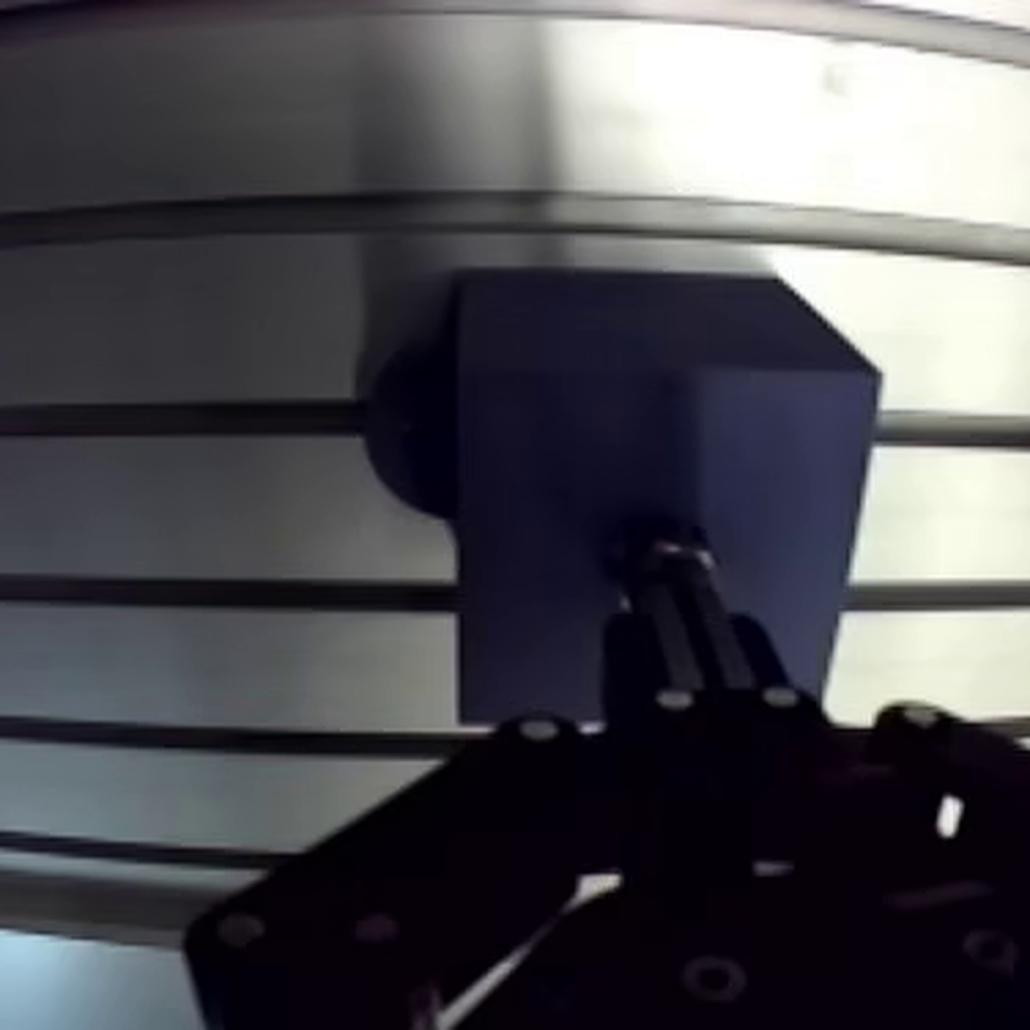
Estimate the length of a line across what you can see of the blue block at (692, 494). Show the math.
True span ≈ 7.3 cm
Opposite edges: (458, 497), (860, 492)
Span in the image = √((860 − 458)² + (497 − 492)²) = 402 px
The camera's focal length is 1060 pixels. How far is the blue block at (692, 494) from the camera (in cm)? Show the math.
Distance from the camera = focal length × true span / span in the image = 1060 × 7.3 / 402 = 19.2 cm
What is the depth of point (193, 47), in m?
0.21
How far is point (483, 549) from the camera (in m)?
0.19
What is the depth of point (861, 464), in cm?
18.1
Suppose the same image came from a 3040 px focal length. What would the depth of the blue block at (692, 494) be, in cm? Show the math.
Distance from the camera = focal length × true span / span in the image = 3040 × 7.3 / 402 = 55.2 cm
